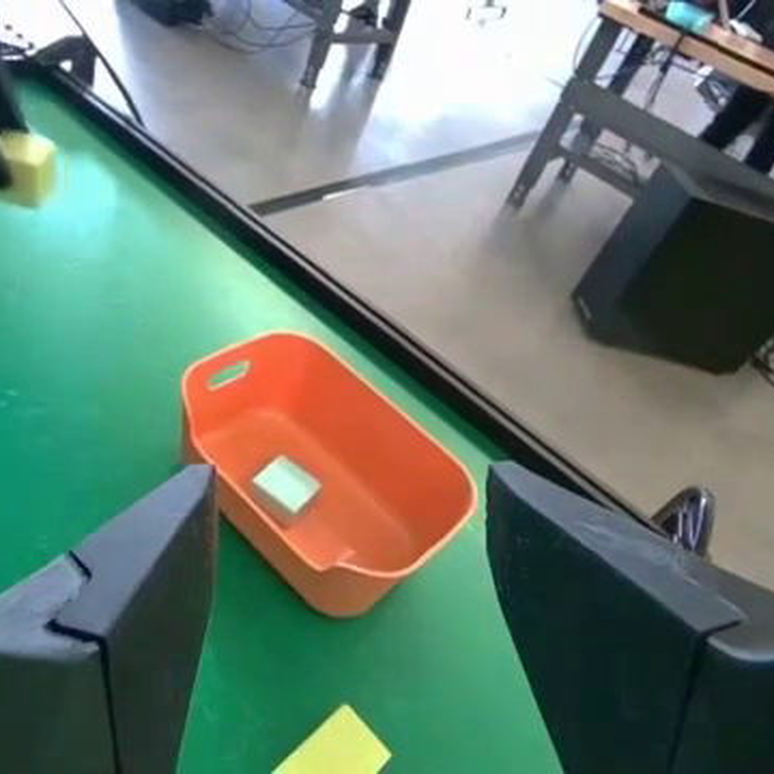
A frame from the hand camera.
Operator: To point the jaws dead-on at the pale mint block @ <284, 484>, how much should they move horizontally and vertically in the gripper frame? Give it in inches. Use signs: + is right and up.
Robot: (-0.8, -5.2)
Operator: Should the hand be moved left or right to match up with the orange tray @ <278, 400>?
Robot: left
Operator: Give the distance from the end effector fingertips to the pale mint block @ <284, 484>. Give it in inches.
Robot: 11.1
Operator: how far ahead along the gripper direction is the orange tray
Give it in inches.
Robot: 12.1
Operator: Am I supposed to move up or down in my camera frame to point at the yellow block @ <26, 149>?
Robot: up
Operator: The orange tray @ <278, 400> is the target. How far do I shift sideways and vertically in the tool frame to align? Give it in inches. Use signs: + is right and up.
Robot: (-1.0, -4.2)
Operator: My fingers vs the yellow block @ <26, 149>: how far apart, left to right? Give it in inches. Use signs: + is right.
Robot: -6.5
